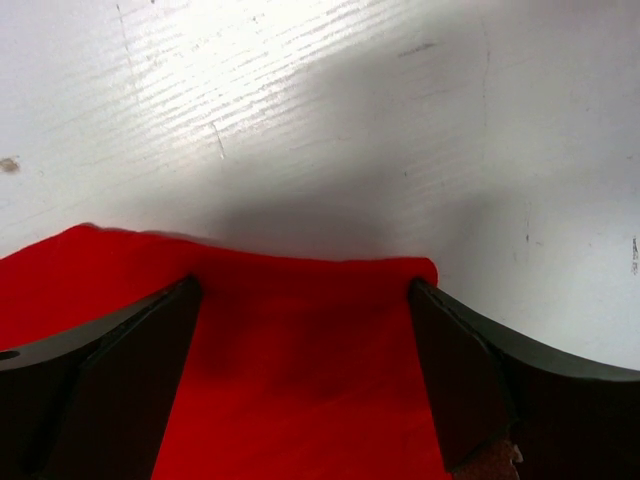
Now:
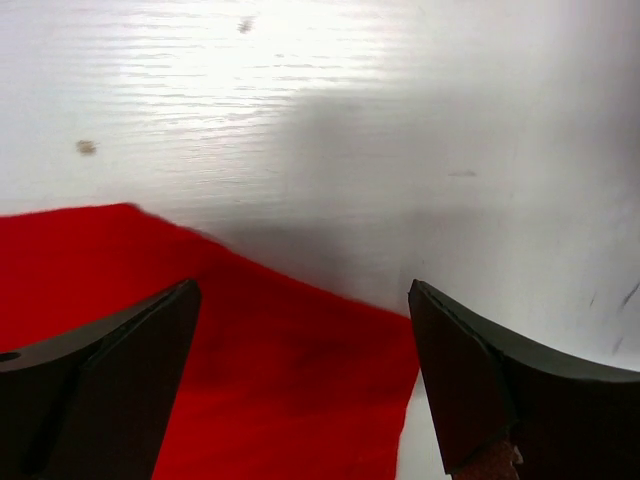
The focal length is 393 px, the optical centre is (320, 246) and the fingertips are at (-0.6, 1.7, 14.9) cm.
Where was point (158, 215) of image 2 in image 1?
[115, 226]
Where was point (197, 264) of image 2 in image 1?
[173, 268]
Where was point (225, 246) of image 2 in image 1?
[199, 242]
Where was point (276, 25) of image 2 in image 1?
out of view
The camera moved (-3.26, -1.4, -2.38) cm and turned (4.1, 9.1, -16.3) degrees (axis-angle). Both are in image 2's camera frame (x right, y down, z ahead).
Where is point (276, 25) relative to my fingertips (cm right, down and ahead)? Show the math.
Match in image 1: out of view, so can't triangulate
Depth ≈ 13.4 cm
Right of the camera = (x − centre x) × depth ÷ focal length = (276 − 320) × 13.4 ÷ 393 = -1.5 cm
Down from the camera = (y − centre y) × depth ÷ focal length = (25 − 246) × 13.4 ÷ 393 = -7.5 cm
Offset = (right, down, depth) − fingertips = (-1.5, -7.5, 13.4) − (-0.6, 1.7, 14.9) = (-0.9, -9.2, -1.5) cm
Between the fingers? no
